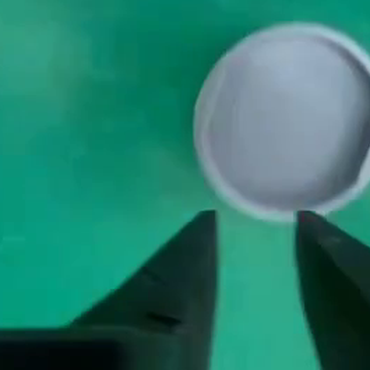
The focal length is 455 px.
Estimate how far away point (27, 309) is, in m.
0.200
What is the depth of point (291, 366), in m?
0.212
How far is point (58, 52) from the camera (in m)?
0.179
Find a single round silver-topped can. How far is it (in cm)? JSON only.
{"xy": [295, 140], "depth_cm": 16.0}
